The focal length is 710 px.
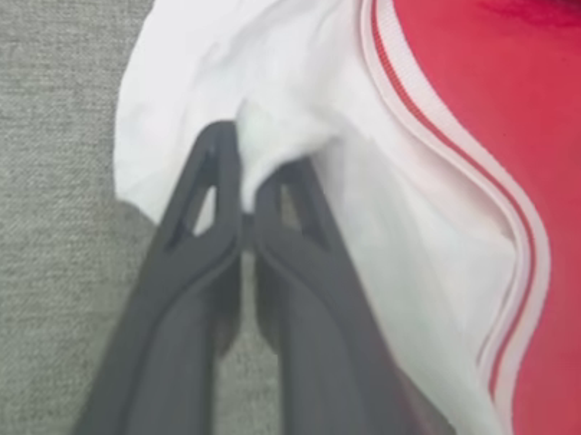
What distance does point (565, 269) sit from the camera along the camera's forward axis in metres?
0.20

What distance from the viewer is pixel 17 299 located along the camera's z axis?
15.6 centimetres

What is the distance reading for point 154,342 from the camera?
7.0cm

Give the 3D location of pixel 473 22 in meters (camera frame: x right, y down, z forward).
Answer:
(0.056, -0.059, 0.208)

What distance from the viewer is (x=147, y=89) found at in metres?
0.17

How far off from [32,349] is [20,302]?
10mm

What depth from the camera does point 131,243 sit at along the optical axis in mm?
166

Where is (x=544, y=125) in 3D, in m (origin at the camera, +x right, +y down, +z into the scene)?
(0.073, -0.027, 0.204)

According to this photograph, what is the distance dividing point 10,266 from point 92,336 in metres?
0.02

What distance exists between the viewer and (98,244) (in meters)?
0.16

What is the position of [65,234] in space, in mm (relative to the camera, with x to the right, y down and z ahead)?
(-51, 4, 161)

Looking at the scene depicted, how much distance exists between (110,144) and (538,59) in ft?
0.42

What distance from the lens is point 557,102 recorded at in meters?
0.21

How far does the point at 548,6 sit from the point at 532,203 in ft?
0.23

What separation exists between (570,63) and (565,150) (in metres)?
0.03

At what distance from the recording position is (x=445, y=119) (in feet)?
0.64

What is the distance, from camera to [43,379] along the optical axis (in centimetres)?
15.4
